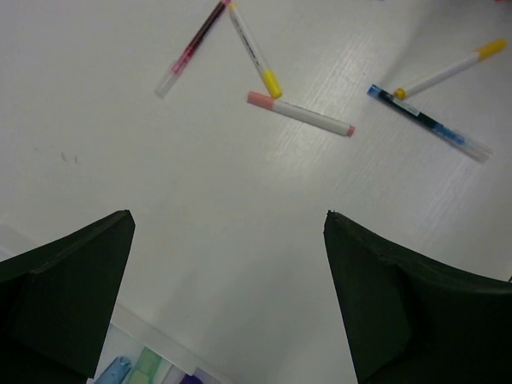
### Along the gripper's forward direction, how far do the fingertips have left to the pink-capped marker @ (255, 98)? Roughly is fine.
Approx. 9 inches.

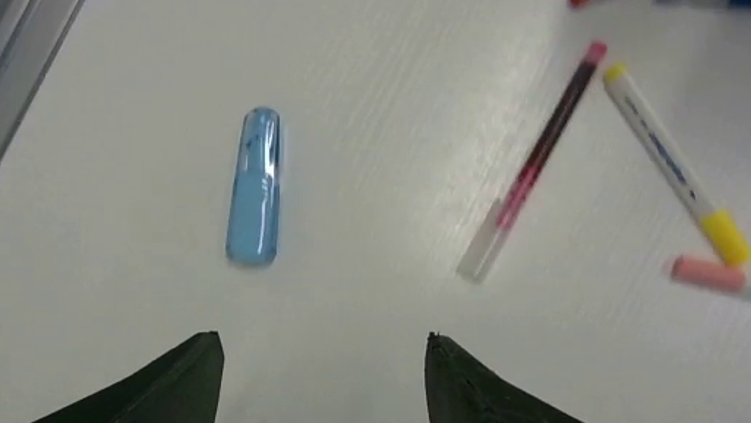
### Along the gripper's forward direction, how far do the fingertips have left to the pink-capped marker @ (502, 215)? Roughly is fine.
Approx. 5 inches.

